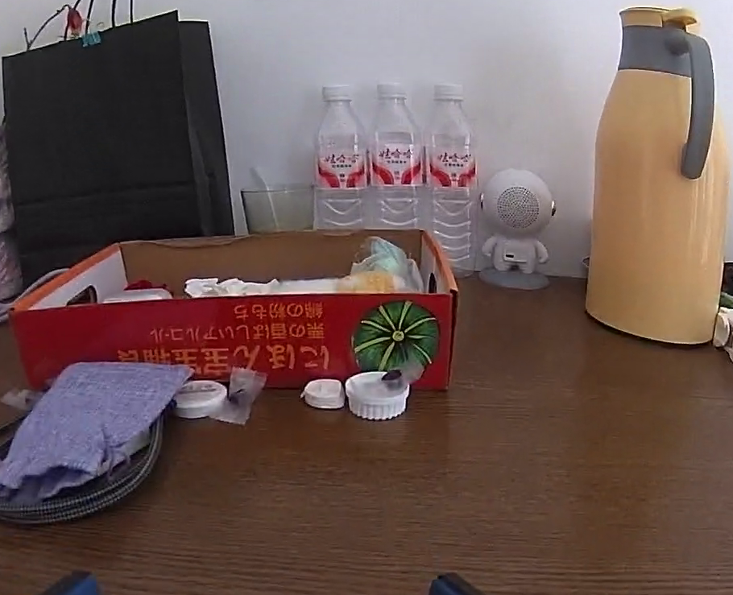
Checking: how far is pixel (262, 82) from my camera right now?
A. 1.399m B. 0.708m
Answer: B
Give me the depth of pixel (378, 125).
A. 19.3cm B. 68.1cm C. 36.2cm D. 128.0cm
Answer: B
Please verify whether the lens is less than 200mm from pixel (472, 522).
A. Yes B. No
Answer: B
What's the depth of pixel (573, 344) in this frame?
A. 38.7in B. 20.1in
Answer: B
